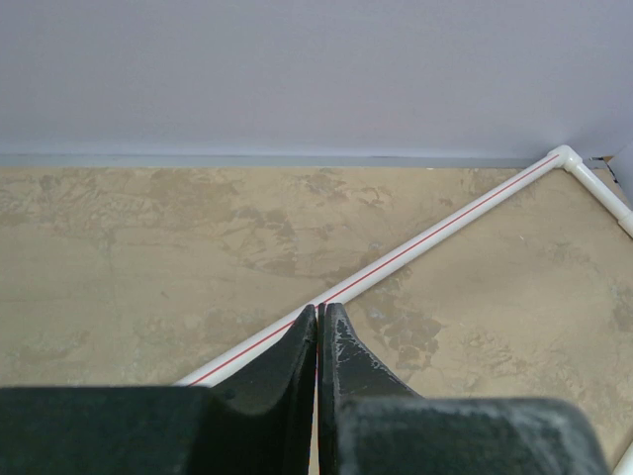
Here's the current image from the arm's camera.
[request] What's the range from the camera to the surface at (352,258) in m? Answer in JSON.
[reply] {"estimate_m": 0.575}
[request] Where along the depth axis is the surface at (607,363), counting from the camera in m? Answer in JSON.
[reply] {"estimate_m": 0.570}
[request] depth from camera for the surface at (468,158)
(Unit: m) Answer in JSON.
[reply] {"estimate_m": 0.737}
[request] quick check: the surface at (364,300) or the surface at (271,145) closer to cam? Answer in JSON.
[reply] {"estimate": "surface at (364,300)"}
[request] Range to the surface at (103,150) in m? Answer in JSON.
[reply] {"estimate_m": 0.579}
